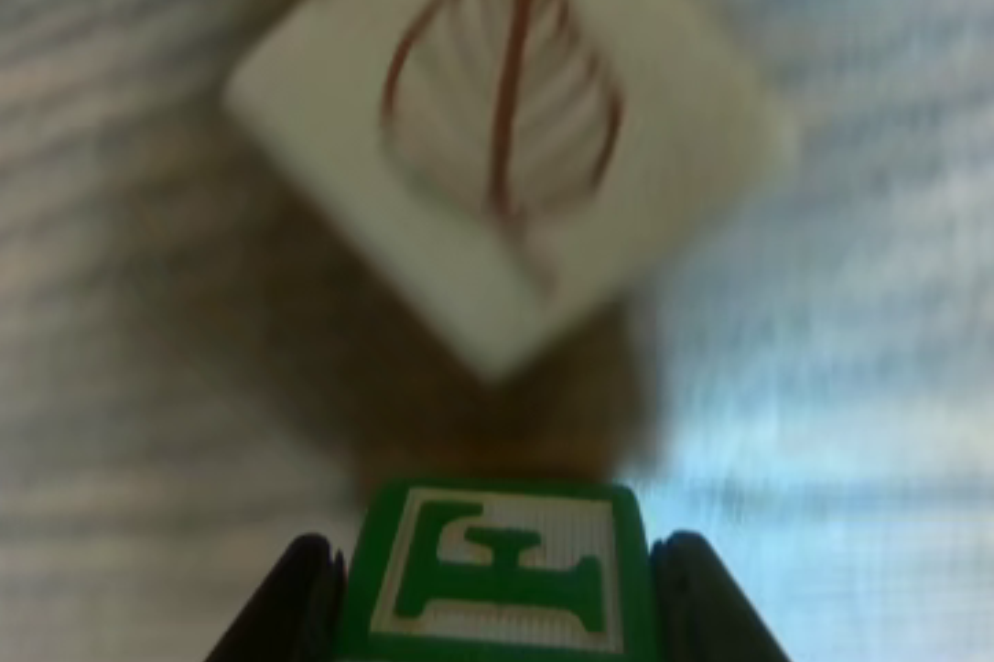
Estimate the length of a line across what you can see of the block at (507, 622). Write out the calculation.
True size ~ 2.8 cm
Edges: (341, 622), (654, 622)
Size in pixels = 654 - 341 = 313 px
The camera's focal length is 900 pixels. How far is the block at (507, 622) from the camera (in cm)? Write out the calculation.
Distance = focal length * true size / size in pixels = 900 * 2.8 / 313 = 8.1 cm
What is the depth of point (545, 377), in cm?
10.4
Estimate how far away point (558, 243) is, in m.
0.065
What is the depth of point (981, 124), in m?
0.088
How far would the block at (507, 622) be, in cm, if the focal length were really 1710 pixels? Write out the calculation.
Distance = focal length * true size / size in pixels = 1710 * 2.8 / 313 = 15.3 cm
